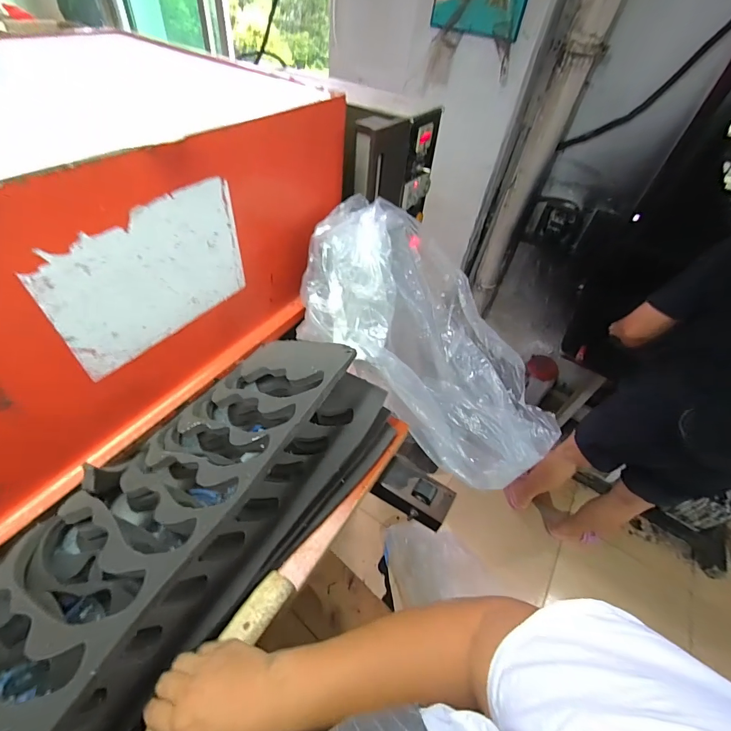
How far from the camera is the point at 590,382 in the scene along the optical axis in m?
1.538

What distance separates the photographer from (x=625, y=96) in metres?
1.116

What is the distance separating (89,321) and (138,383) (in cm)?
13.6

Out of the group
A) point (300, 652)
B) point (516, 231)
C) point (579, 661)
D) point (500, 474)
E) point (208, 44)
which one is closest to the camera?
point (579, 661)

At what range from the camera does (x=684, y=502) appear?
1.581 metres

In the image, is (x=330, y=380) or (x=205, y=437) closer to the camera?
(x=330, y=380)

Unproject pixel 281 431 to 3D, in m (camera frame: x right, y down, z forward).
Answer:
(-0.099, 0.078, 0.440)

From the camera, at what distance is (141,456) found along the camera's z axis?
0.519 metres

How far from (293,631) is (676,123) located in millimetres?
1874

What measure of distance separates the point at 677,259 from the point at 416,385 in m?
1.271

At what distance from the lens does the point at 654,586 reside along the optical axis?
1.569 m

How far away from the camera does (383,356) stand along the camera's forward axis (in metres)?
0.572

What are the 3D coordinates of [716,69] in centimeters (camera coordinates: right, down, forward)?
(90.9, -76.8, 96.5)

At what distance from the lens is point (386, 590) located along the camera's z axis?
1379 millimetres

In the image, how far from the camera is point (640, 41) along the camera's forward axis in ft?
3.342

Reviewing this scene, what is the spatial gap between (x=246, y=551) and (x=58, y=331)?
1.057 ft

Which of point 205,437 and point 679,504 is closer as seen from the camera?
point 205,437

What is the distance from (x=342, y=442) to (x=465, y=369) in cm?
40.3

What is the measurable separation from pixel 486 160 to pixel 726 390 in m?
0.985

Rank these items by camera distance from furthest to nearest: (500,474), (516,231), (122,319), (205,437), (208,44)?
(208,44), (516,231), (500,474), (205,437), (122,319)

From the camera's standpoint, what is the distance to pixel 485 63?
1.143 metres

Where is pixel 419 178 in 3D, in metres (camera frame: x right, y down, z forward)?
(0.114, -0.400, 0.794)

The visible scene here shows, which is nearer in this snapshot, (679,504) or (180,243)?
(180,243)
